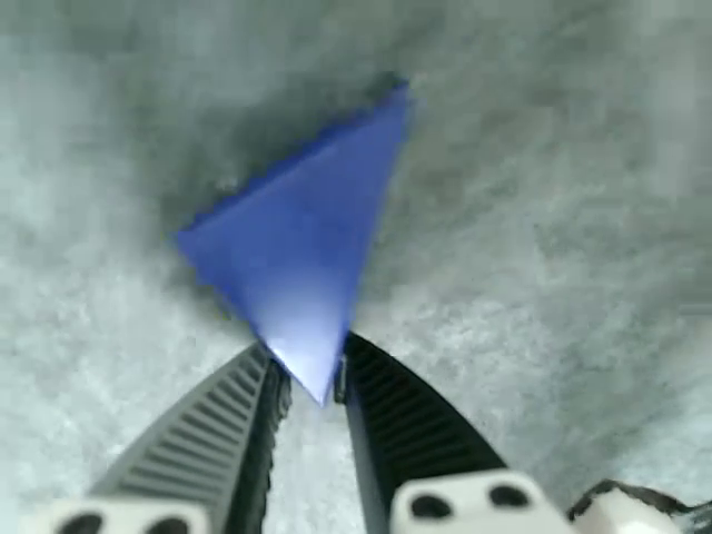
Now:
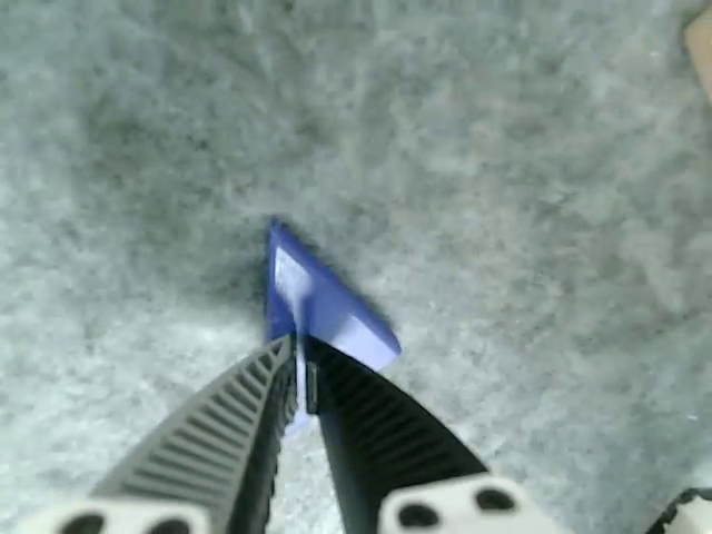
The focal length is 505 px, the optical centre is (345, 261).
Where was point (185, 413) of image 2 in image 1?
on the gripper
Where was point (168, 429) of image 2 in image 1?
on the gripper
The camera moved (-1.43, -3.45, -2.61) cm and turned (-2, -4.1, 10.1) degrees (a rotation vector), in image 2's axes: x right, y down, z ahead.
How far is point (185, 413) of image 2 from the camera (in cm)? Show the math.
Same point in image 1: it moves with the camera, so can't triangulate
Estimated depth ~ 9.3 cm
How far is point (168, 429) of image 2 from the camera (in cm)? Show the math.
Same point in image 1: it moves with the camera, so can't triangulate
Estimated depth ~ 8.9 cm
